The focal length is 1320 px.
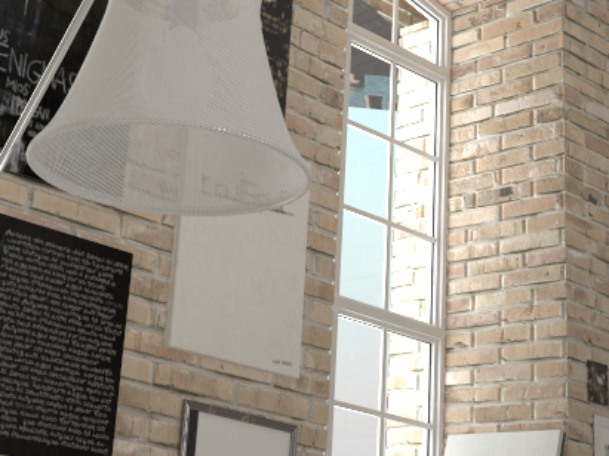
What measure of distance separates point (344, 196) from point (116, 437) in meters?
2.26

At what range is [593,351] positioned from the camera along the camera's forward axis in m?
5.97

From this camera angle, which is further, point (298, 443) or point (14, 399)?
point (298, 443)

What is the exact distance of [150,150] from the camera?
2256mm

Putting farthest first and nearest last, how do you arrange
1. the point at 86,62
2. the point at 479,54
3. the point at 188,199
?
the point at 479,54
the point at 188,199
the point at 86,62

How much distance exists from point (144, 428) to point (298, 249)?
3.03ft

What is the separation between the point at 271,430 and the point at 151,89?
107 inches

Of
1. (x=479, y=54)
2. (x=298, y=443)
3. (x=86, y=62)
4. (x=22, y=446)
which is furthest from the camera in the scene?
(x=479, y=54)

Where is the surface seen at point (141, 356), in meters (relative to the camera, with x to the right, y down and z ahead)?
(-0.51, 0.40, 4.15)

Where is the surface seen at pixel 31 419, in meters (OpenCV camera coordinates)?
(-0.78, 0.55, 3.78)

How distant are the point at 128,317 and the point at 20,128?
2.17 metres

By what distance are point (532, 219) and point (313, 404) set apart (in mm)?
1872

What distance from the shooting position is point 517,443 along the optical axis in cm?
581

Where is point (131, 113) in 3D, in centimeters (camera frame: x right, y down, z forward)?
(-25, -16, 186)

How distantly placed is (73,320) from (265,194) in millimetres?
1869

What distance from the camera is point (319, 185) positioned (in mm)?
4872

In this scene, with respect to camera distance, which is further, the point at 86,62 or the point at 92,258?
the point at 92,258

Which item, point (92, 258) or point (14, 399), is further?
point (92, 258)

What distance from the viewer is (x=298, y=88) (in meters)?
4.87

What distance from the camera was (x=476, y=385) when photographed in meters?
6.11

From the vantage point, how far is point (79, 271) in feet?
13.1

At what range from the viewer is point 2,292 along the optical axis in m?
3.77

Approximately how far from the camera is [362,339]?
595cm
